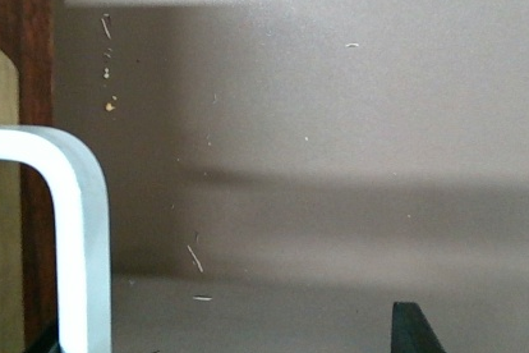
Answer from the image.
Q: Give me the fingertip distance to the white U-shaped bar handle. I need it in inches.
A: 3.3
